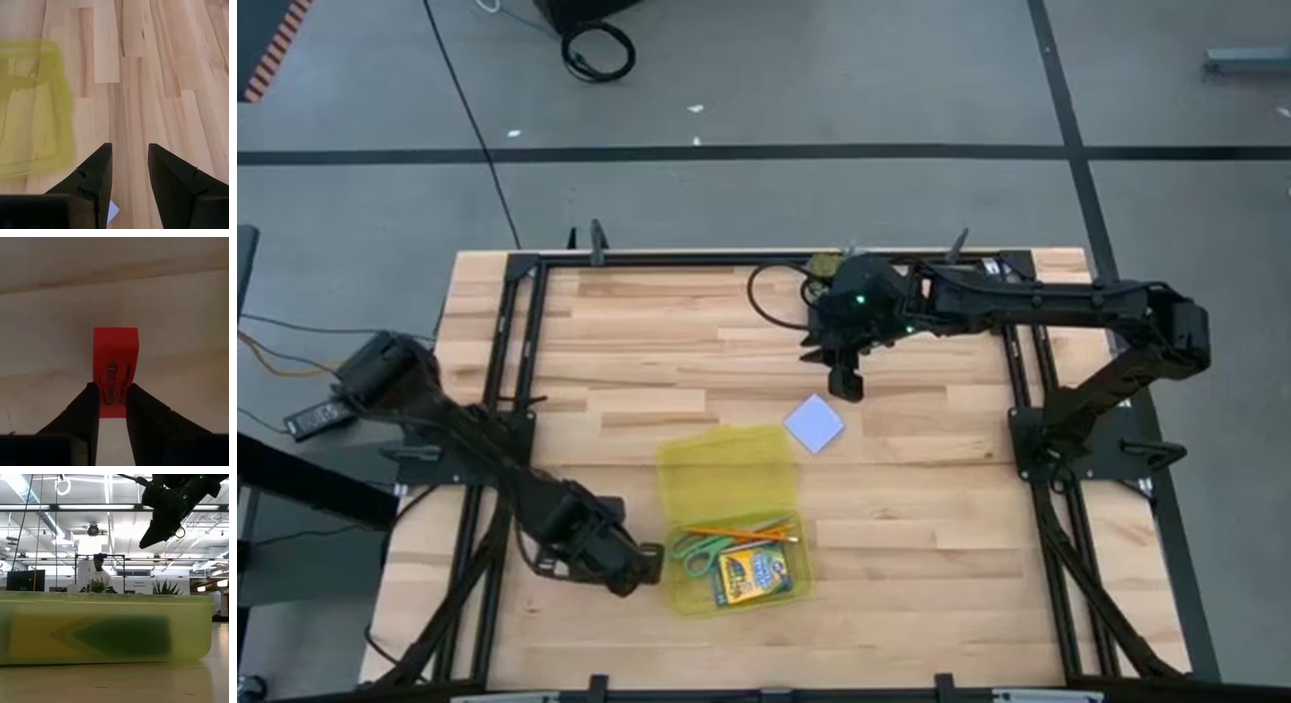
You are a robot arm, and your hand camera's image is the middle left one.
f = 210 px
Operator: width of the small red eraser block at column 116, row 368? I need it in m.
Robot: 0.018 m
Operator: What distance separates the small red eraser block at column 116, row 368 from the camera? I need it in m.
Robot: 0.092 m
